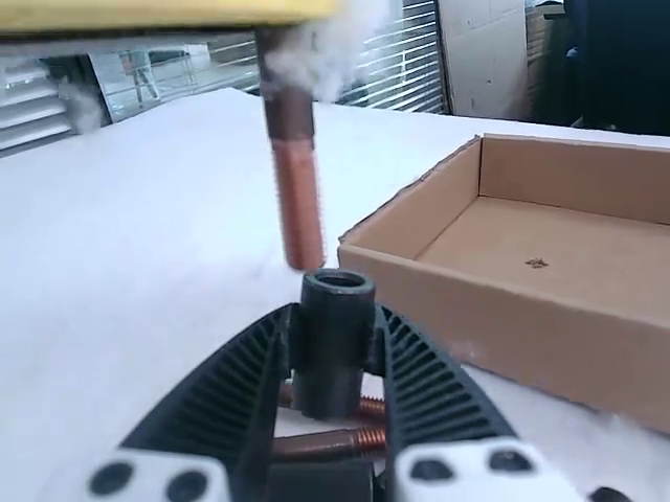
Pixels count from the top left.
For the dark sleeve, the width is 0.8 inches.
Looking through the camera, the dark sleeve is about 4.6 inches away.
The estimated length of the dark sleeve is 1.5 inches.
